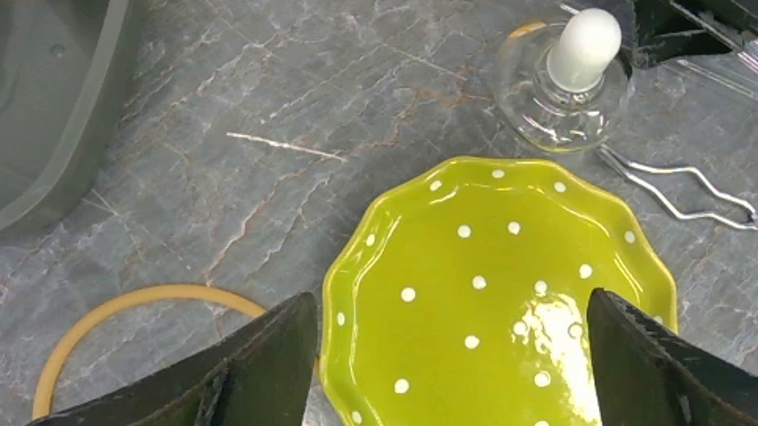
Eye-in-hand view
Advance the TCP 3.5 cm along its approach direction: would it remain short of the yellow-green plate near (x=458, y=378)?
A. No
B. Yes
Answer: B. Yes
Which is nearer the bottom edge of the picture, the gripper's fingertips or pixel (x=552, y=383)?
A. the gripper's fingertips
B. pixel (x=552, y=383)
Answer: B. pixel (x=552, y=383)
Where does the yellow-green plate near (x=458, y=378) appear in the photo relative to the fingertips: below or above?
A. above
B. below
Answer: B. below
